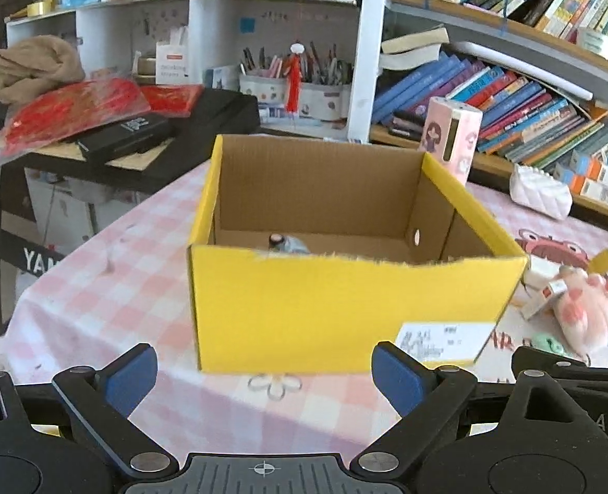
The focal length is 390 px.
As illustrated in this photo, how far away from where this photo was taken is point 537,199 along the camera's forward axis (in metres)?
0.614

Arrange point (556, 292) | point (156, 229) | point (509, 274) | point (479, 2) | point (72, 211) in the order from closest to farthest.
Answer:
1. point (509, 274)
2. point (556, 292)
3. point (156, 229)
4. point (479, 2)
5. point (72, 211)

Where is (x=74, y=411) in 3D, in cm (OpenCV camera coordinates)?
(-4.9, 3.6, 6.8)

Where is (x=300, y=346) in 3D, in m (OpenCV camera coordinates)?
(-0.002, 0.071, 0.272)

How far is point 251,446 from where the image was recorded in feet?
0.959

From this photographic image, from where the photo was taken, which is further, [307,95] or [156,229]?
[307,95]

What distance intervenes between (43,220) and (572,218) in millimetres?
1664

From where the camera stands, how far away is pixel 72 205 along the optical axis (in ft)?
3.724

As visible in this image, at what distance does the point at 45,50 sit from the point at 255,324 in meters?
1.077

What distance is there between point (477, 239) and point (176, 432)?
12.94 inches

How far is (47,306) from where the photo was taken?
1.018ft

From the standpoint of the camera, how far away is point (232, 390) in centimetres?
27.2

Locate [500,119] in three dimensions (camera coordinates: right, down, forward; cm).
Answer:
(41.4, -26.3, 70.8)

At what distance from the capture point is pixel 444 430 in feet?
0.237

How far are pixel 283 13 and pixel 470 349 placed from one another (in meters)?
0.962

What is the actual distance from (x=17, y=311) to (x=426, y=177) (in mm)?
474

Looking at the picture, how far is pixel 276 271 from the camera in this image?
232 millimetres

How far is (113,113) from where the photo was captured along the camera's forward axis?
67.0 cm

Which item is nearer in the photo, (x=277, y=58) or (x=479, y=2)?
(x=479, y=2)

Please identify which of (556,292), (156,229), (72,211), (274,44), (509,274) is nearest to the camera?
(509,274)

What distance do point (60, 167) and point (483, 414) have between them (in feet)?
2.413

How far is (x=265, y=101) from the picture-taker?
90.1 cm

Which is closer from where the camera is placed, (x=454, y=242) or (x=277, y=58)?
(x=454, y=242)
